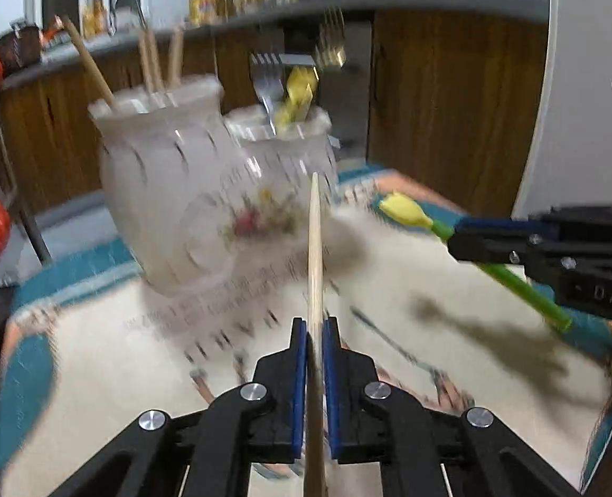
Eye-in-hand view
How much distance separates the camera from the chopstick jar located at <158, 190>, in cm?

16.4 centimetres, roughly.

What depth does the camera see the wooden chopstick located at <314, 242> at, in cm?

Roughly 16.4 centimetres from the viewpoint.

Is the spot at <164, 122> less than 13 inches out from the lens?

Yes

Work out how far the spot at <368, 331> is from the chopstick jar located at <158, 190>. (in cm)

I'd say 14.8 centimetres.

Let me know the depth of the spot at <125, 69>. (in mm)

Around 1150 millimetres.

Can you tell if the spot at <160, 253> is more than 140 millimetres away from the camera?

Yes

